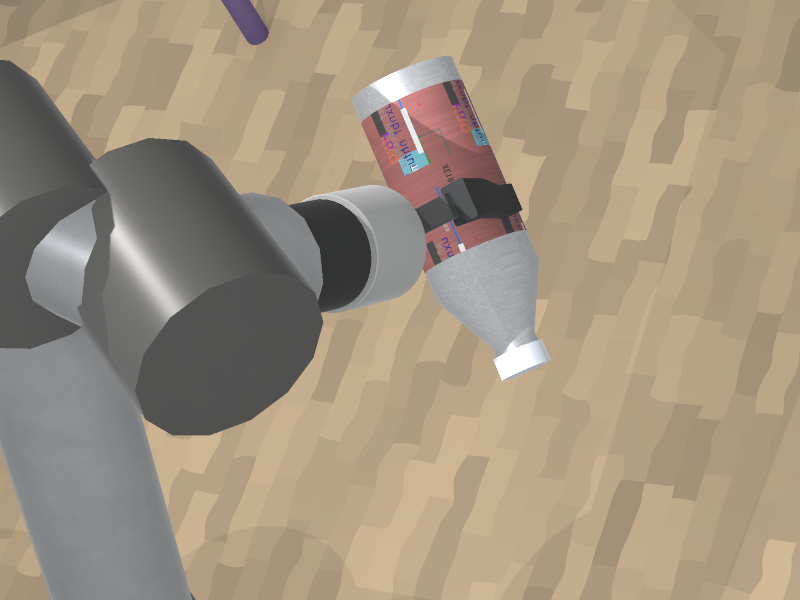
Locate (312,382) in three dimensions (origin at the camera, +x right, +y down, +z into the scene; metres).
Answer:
(-0.094, 0.088, 3.370)

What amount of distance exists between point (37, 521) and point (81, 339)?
0.511ft

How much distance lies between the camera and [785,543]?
307.1 centimetres

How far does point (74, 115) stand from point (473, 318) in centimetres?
197.6

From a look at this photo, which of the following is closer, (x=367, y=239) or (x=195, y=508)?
(x=367, y=239)

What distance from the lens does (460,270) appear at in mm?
1769

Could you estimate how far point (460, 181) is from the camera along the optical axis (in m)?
1.697

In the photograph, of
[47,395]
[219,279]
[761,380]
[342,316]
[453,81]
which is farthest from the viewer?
[342,316]

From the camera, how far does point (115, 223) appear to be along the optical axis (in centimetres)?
154.1

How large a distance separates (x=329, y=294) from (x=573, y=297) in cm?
168.6

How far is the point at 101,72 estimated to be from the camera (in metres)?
3.717

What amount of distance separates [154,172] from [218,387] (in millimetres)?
111

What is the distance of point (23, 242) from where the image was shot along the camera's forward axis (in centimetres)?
154.7

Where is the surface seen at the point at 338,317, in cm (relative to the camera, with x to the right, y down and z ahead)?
(-6.6, 1.9, 340.5)

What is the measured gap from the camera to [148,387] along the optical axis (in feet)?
4.994

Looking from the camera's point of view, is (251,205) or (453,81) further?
(453,81)

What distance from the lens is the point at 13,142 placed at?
5.116 ft

